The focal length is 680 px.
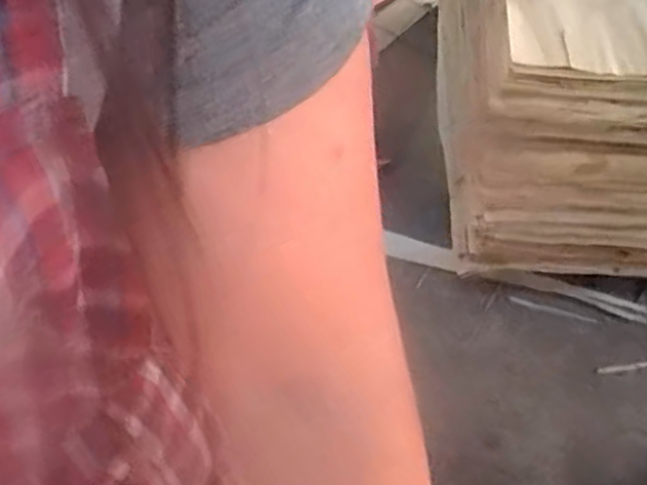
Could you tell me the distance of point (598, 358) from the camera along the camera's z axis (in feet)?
4.605

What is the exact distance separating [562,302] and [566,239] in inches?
8.41

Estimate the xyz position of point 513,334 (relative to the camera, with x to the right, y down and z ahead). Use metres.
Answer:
(0.411, 0.199, 1.431)

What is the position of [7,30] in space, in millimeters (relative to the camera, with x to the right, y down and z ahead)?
(-60, -41, 141)

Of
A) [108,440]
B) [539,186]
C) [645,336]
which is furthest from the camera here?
[645,336]

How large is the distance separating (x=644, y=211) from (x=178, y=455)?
3.632ft

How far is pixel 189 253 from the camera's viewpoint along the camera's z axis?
21.9 cm

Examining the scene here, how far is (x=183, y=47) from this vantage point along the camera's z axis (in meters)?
0.165

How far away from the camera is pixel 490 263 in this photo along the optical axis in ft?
4.498

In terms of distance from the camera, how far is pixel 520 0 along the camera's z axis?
4.280 ft

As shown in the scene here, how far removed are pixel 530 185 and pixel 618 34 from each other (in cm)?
29.5

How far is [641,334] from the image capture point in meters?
1.419

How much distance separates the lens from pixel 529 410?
4.295 feet

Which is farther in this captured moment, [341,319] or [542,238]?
[542,238]

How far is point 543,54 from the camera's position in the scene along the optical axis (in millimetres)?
1202

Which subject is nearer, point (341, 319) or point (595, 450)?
point (341, 319)

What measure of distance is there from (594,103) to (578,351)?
21.73 inches

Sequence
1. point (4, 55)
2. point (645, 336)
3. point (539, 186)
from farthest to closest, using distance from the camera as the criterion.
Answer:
point (645, 336), point (539, 186), point (4, 55)

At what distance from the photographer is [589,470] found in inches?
48.36

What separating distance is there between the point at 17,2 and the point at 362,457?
19.8 centimetres

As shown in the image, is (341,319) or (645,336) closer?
(341,319)

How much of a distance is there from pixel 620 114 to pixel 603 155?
3.17 inches

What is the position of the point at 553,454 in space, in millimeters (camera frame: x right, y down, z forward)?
(441, 406, 1253)
